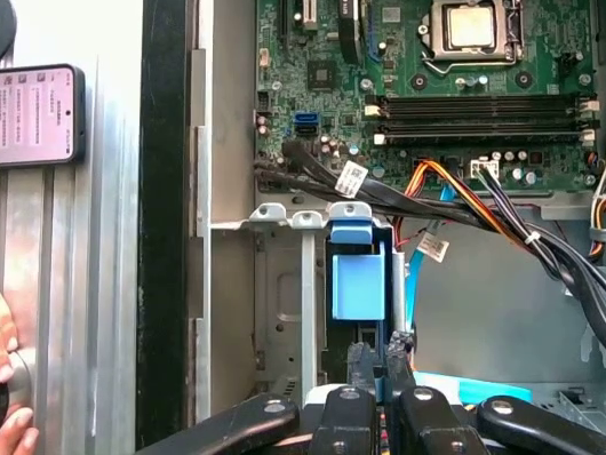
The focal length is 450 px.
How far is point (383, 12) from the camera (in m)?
0.335
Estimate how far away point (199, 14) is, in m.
0.183
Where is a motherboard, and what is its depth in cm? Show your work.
Location: (463, 55)
Endpoints: (257, 50), (591, 50)
Apparent size = 591 − 257 = 334 px
Physical size ≈ 24.3 cm
Distance from the camera = focal length × physical size ÷ apparent size = 450 × 24.3 ÷ 334 = 32.7 cm
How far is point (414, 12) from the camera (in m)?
0.333
